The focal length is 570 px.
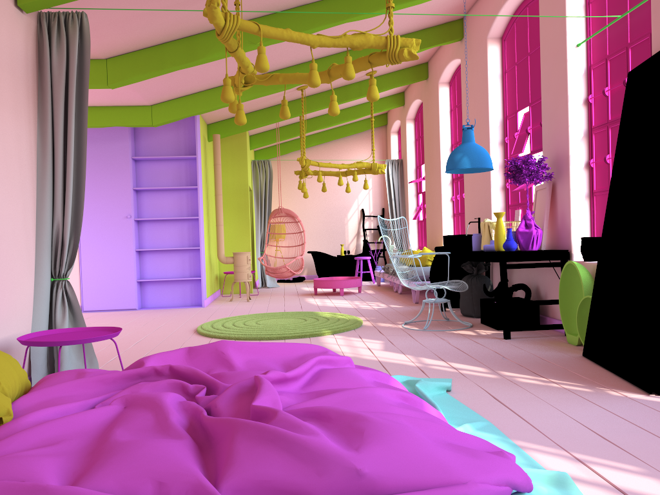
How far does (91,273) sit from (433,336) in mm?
5583

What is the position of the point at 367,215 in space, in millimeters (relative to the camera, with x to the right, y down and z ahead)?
(952, -972, 14436)

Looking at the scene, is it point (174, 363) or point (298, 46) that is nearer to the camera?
point (174, 363)

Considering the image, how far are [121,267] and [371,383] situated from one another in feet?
22.8

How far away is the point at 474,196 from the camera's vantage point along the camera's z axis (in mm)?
8075

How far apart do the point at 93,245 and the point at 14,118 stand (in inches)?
200

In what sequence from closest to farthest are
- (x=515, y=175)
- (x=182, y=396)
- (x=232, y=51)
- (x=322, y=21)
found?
1. (x=182, y=396)
2. (x=232, y=51)
3. (x=515, y=175)
4. (x=322, y=21)

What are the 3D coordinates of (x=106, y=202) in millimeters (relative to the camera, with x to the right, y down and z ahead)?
(-3400, -790, 8676)

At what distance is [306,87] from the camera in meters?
9.40

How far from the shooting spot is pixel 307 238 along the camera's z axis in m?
14.4

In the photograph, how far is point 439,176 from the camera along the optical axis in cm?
982

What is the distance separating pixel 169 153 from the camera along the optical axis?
8.99 metres

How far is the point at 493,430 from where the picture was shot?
2.85 metres

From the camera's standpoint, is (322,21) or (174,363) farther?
(322,21)

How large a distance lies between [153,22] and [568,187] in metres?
4.23

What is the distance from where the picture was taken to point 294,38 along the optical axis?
4.03 m

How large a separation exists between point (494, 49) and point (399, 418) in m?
6.57

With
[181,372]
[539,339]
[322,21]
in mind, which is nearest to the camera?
[181,372]

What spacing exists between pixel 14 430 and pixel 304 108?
8.88 m

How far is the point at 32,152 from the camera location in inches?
163

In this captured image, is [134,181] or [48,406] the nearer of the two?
[48,406]

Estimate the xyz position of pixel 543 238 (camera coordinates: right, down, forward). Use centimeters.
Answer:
(211, -16, 566)

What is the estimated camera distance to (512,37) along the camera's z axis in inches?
280
